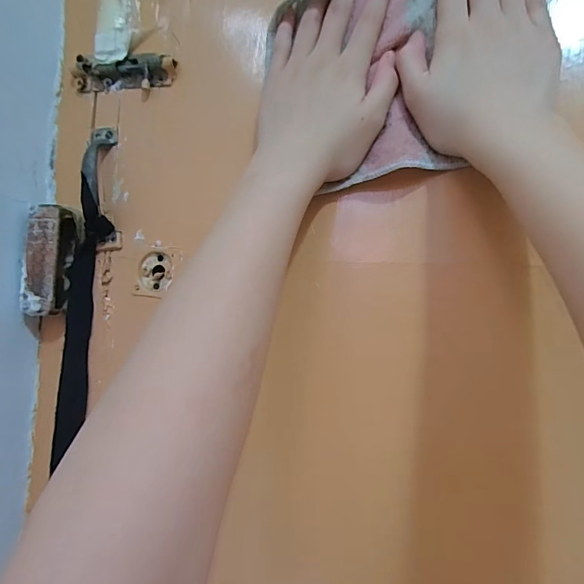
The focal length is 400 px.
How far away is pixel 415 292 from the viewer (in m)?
0.267

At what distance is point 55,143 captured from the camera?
0.331m

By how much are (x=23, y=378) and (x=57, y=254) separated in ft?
0.365

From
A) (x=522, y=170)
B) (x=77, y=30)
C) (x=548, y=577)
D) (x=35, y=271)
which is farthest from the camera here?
(x=77, y=30)

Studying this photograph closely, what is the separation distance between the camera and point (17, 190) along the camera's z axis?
0.301 m

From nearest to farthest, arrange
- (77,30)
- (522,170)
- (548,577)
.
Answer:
(522,170), (548,577), (77,30)

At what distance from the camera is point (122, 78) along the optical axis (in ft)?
1.048

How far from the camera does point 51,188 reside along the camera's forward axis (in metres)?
0.330

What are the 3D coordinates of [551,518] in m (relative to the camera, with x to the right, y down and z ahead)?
(0.151, 0.132, 0.231)

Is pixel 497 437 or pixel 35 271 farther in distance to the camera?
pixel 35 271

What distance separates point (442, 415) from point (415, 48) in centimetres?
23.8

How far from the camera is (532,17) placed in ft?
0.787

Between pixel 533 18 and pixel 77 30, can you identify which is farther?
pixel 77 30

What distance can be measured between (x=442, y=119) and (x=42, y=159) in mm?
304

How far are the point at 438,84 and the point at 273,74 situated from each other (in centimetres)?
10.9

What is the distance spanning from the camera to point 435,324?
10.36 inches

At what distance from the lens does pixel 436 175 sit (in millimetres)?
254

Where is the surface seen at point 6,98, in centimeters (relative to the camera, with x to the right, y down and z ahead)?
(-20.8, -14.1, 28.8)

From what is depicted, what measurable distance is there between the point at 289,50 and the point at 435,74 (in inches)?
4.01

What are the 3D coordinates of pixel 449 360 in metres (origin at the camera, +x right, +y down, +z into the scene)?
(0.103, 0.045, 0.260)

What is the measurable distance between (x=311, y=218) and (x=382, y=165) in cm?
5.8

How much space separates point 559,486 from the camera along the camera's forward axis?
23.0 cm

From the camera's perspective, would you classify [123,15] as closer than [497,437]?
No
